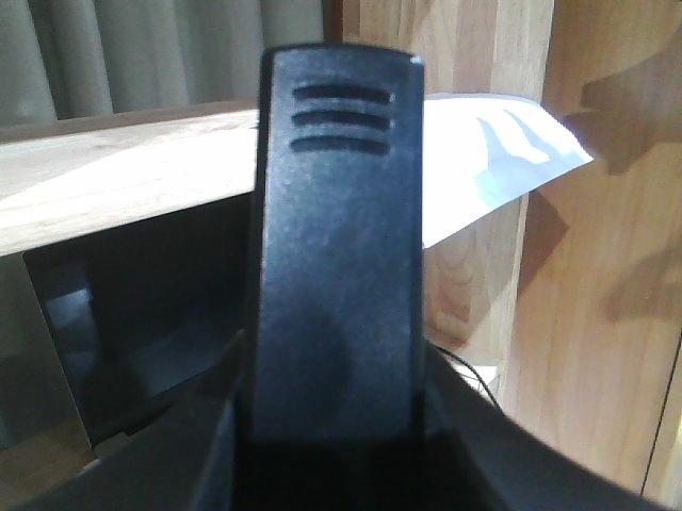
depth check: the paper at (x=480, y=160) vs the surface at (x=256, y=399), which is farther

paper at (x=480, y=160)

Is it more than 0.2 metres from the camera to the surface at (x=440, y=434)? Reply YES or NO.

NO

